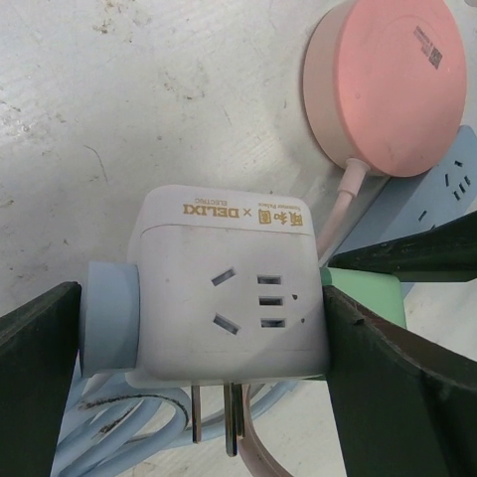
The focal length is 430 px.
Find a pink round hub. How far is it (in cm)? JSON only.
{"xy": [386, 83], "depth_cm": 21.7}
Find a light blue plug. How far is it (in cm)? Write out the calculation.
Position in the image: (108, 318)
Edges: (109, 263), (109, 371)
Apparent span = 371 - 263 = 108 px
Actual span ≈ 3.0 cm
Depth = focal length · actual span / apparent span = 430 · 3.0 / 108 = 11.9 cm
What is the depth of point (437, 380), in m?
0.069
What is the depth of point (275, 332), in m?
0.122
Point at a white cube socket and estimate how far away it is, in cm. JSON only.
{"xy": [224, 299], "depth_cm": 12.1}
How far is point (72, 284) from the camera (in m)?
0.145
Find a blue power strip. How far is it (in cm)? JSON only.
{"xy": [432, 194], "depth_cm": 25.5}
